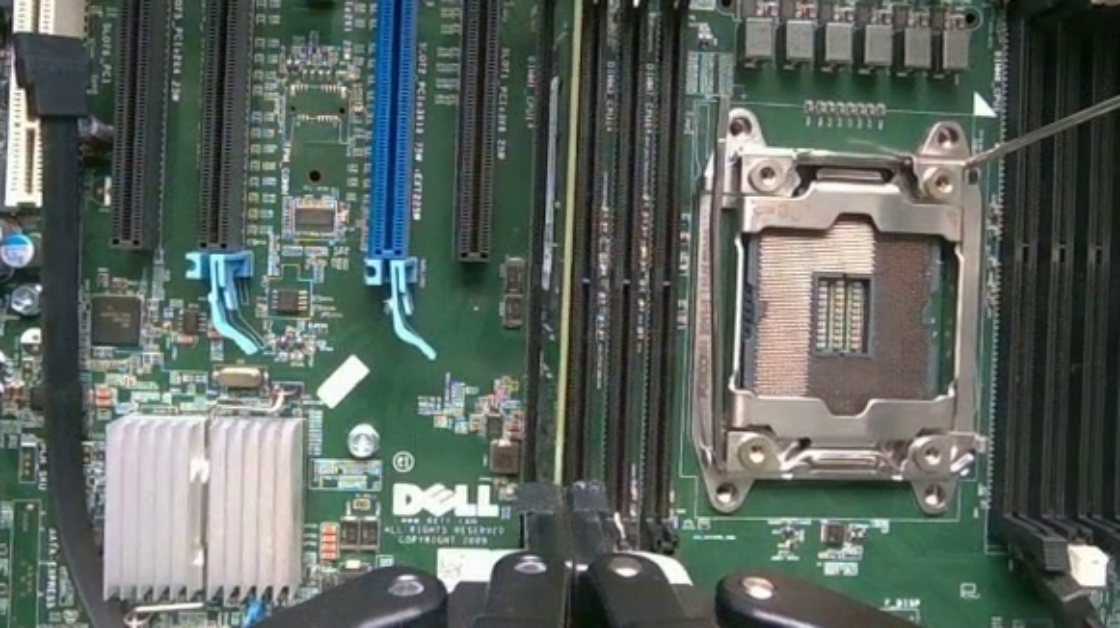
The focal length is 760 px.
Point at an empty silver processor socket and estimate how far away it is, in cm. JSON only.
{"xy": [839, 309], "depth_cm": 19.6}
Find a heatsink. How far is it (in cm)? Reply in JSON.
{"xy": [201, 503], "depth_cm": 18.0}
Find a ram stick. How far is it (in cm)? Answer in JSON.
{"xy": [577, 212], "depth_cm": 19.1}
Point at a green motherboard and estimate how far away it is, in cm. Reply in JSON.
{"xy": [342, 58], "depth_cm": 19.0}
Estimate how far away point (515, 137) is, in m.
0.193
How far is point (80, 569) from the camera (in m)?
0.180
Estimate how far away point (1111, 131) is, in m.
0.201
